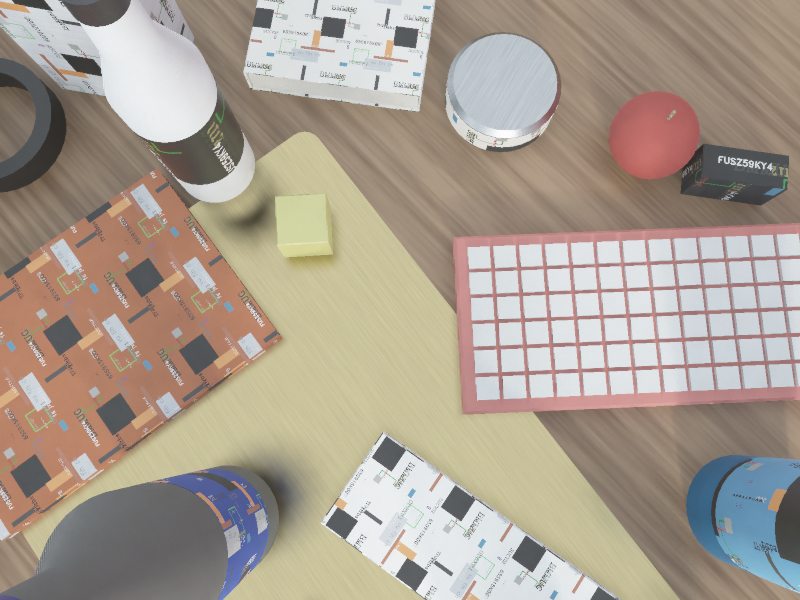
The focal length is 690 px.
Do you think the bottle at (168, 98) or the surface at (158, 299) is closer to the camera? the bottle at (168, 98)
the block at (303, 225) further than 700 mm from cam no
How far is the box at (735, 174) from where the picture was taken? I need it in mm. 497 mm
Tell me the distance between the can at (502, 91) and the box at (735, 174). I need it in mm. 177 mm
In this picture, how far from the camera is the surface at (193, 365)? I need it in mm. 496 mm
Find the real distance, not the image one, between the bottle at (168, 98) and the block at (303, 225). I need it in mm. 136 mm
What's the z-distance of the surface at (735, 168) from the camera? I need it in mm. 498 mm
